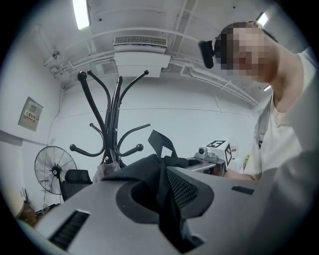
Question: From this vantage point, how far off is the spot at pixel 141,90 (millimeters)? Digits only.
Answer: 1453

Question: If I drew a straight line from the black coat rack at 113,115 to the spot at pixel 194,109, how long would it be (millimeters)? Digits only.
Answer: 1649

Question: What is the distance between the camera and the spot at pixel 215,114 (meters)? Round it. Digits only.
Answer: 1.68

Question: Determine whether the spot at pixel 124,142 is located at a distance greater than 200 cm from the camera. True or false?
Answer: False

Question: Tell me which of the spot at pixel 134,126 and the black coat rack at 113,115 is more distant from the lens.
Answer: spot at pixel 134,126

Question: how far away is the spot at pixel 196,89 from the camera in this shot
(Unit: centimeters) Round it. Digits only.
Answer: 175

